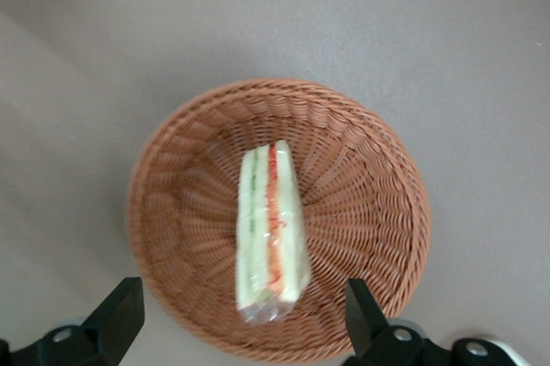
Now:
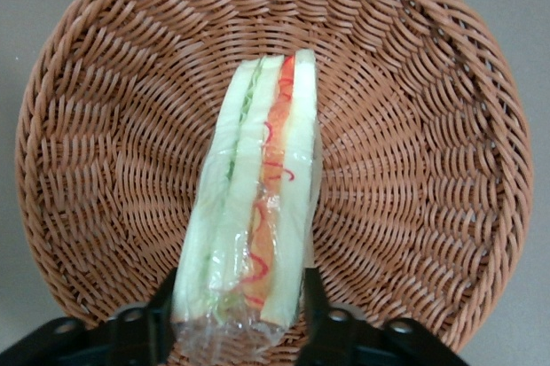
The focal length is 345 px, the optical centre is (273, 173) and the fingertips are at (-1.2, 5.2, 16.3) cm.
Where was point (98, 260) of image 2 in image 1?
[182, 284]
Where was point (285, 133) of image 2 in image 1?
[277, 200]
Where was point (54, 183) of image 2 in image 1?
[150, 244]
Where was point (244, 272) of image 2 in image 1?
[269, 279]
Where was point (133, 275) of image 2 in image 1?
[205, 289]
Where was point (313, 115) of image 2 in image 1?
[291, 186]
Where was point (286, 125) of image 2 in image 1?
[276, 195]
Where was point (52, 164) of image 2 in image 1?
[147, 234]
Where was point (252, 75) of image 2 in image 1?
[253, 163]
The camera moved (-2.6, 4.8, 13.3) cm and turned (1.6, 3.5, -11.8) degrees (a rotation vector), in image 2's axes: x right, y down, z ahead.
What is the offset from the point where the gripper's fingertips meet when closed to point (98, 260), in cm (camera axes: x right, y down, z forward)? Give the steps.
Match in image 1: (182, 284)
Lens distortion: small
With the camera's turn undone = (182, 284) rotated by (-1.6, -3.5, 11.8) degrees = (136, 273)
Parallax in x = 136 − 98 = 38 px
Pixels from centre = 136 − 273 = -137 px
Depth = (focal length × move right − pixels from centre × move ahead) / parallax = (345 × (-2.6) − (-137) × 13.3) / 38 = (-897 − (-1822.1)) / 38 = 925.1 / 38 = 24.3 cm
Right of the camera = (x − centre x) × depth / focal length = (98 − 273) × 24.3 / 345 = -12.3 cm
Down from the camera = (y − centre y) × depth / focal length = (260 − 173) × 24.3 / 345 = 6.1 cm
Offset = (right, down, depth) − fingertips = (-12.3, 6.1, 24.3) − (-1.2, 5.2, 16.3) = (-11.1, 0.9, 8.0) cm
Between the fingers? no
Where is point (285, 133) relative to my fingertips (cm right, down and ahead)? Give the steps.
Match in image 1: (277, 200)
Lens distortion: small
With the camera's turn undone = (277, 200) rotated by (-1.6, -3.5, 11.8) degrees = (249, 208)
Parallax in y = 208 − 133 = 75 px
Pixels from centre = 208 − 173 = 35 px
Depth = (focal length × move down − pixels from centre × move ahead) / parallax = (345 × 4.8 − 35 × 13.3) / 75 = (1656 − 465.5) / 75 = 1190.5 / 75 = 15.9 cm
Right of the camera = (x − centre x) × depth / focal length = (285 − 273) × 15.9 / 345 = 0.6 cm
Down from the camera = (y − centre y) × depth / focal length = (133 − 173) × 15.9 / 345 = -1.8 cm
Offset = (right, down, depth) − fingertips = (0.6, -1.8, 15.9) − (-1.2, 5.2, 16.3) = (1.8, -7.0, -0.4) cm
Between the fingers? no
